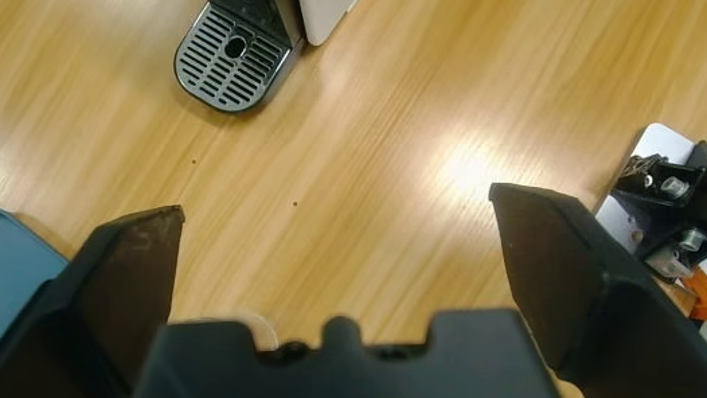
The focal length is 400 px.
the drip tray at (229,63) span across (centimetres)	8.4
